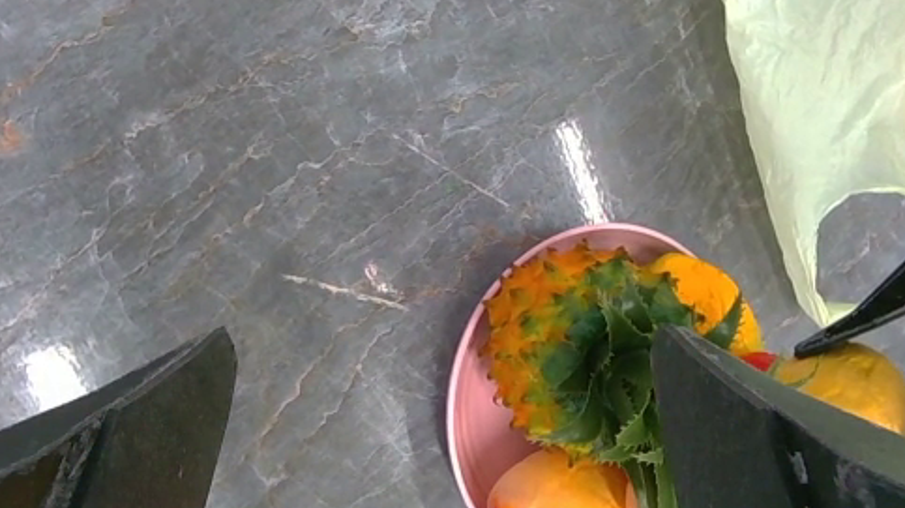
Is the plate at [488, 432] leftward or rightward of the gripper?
right
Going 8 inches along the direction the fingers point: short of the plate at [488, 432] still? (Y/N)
N.
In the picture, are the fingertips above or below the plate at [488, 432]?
Above.
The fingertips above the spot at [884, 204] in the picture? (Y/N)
N.
